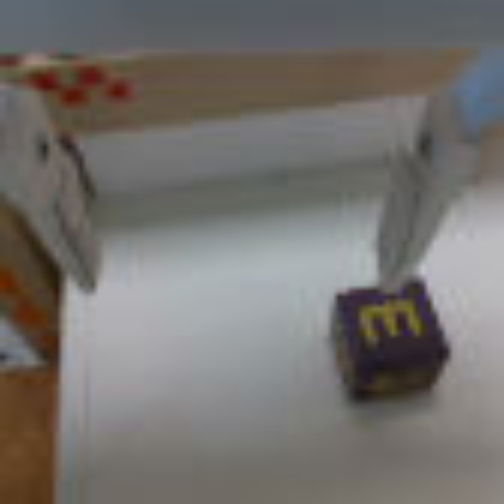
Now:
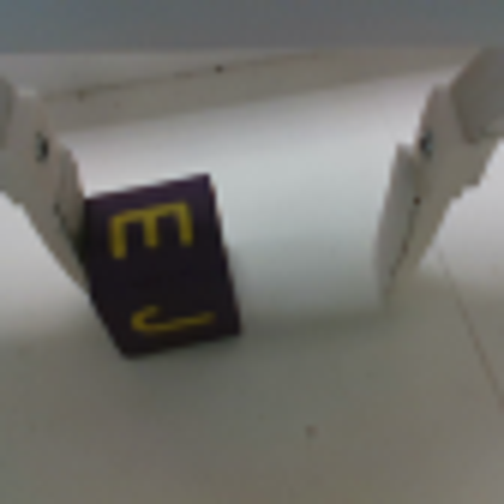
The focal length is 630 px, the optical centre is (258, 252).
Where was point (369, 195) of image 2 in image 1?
out of view
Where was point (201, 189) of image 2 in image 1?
[417, 292]
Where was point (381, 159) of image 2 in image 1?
out of view
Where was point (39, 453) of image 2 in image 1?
[302, 468]
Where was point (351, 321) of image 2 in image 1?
out of view
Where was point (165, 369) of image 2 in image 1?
[380, 412]
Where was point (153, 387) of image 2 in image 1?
[373, 425]
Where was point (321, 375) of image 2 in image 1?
[492, 423]
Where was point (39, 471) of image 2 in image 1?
[305, 481]
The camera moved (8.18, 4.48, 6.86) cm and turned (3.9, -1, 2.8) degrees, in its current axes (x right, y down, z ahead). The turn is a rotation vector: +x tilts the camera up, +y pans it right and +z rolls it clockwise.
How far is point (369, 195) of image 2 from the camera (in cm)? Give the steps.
In image 1: out of view, so can't triangulate
Estimated depth ≈ 20.6 cm
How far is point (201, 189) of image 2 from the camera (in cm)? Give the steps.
In image 1: (417, 292)
Lens distortion: small
With the camera's turn undone = (417, 292) rotated by (-3.9, 1, -2.8) degrees = (433, 327)
Parallax in x = 433 - 201 = 232 px
Pixels from centre = 433 - 258 = 175 px
Depth = (focal length · move right - pixels from centre · move ahead) / parallax = (630 · 8.18 - 175 · 6.86) / 232 = (5153.4 - 1200.5) / 232 = 3952.9 / 232 = 17.0 cm
